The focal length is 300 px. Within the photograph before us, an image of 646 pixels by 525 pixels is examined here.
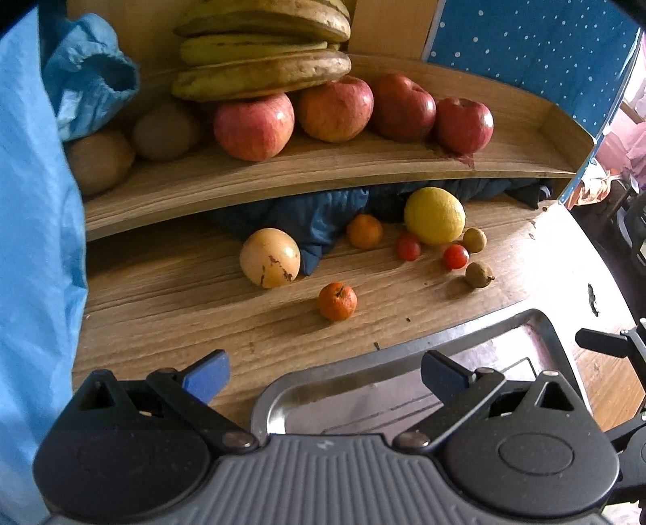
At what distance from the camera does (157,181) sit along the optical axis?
0.653 feet

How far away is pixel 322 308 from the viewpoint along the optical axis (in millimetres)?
223

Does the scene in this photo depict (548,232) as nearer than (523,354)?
No

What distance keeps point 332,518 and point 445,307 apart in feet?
0.795

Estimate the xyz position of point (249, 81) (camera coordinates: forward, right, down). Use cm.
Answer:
(15.9, -4.9, -12.8)

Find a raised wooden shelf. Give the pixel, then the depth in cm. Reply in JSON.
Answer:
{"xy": [364, 161], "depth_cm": 24.1}

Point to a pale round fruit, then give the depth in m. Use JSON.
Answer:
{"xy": [269, 263], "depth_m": 0.213}

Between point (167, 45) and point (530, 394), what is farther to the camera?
point (167, 45)

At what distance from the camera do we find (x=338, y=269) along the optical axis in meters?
0.260

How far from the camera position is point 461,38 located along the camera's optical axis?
0.228 meters

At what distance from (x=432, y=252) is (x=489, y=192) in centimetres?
14.3

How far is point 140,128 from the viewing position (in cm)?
17.8

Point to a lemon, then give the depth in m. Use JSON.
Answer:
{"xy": [434, 216], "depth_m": 0.253}

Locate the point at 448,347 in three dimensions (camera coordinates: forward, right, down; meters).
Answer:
(0.223, 0.100, 0.055)

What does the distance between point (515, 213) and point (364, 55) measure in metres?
0.282

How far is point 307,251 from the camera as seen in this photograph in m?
0.250

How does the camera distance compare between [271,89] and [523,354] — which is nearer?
[271,89]

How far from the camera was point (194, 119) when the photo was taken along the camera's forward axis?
195 millimetres

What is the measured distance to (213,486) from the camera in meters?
0.041

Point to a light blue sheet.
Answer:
(32,242)

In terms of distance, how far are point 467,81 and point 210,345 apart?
0.397 m
